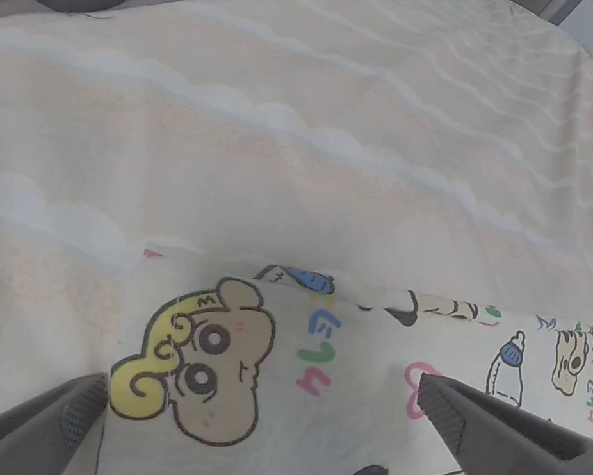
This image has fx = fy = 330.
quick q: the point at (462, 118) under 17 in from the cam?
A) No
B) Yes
B
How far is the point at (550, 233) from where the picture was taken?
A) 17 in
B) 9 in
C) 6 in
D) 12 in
B
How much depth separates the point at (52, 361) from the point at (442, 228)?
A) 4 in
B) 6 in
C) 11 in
A
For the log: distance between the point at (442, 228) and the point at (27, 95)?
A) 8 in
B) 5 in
A
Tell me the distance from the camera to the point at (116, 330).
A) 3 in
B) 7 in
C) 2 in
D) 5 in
A
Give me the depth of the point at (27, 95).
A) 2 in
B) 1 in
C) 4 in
C
